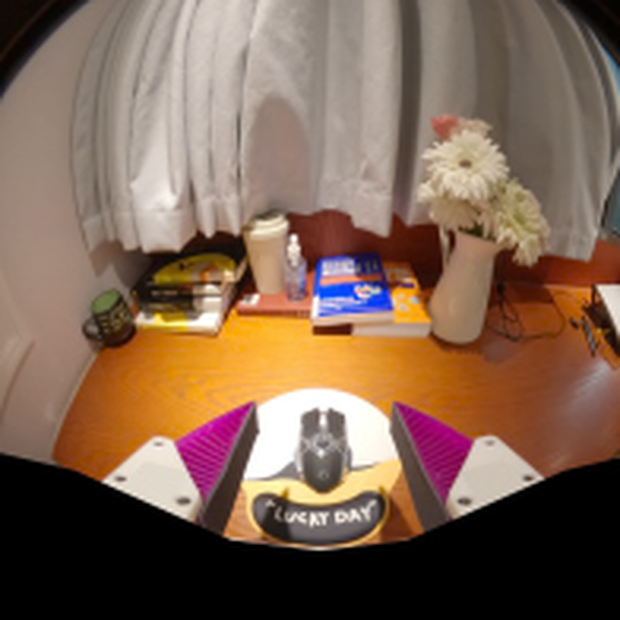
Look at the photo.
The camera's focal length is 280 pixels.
Query: Please identify which of point <210, 232> and point <159, 223> is nearest the camera.
Result: Point <159, 223>.
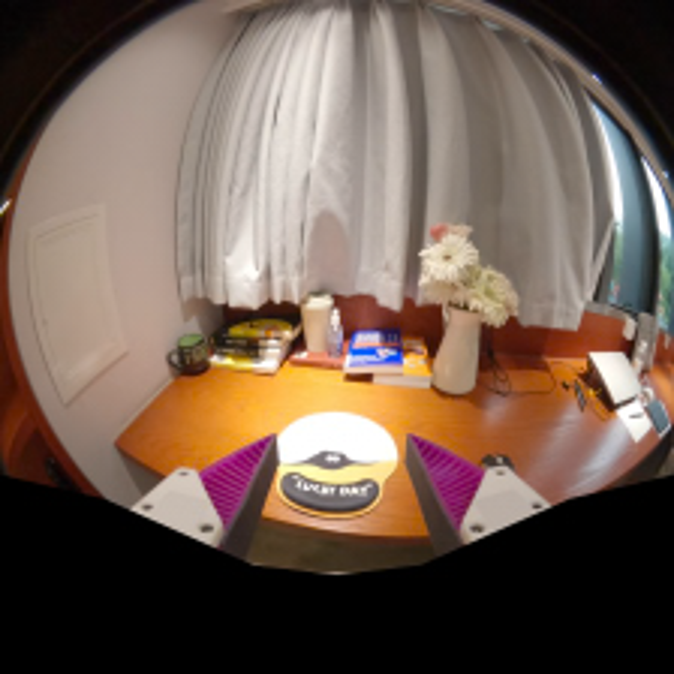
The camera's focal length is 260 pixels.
Query: Please identify which of point <452, 257> and point <380, 290> is nearest the camera.
Result: Point <452, 257>.
